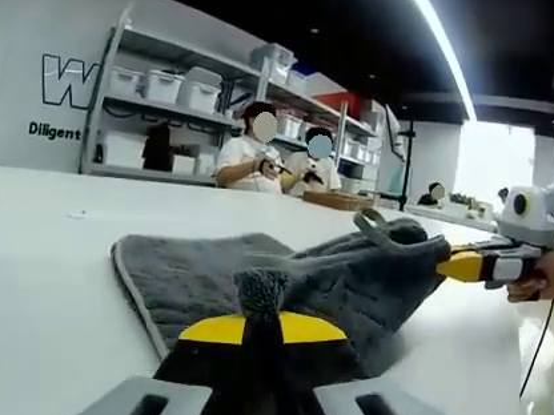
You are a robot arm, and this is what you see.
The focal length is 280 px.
distance camera to pixel column 382, row 140: 5.04 m
pixel column 292, row 226 camera distance: 0.70 m
pixel column 378, row 48 z-depth: 3.56 m
pixel column 445, row 216 depth (from camera): 2.83 m
farther one between pixel column 173, row 283 and pixel column 428, row 129: pixel column 428, row 129
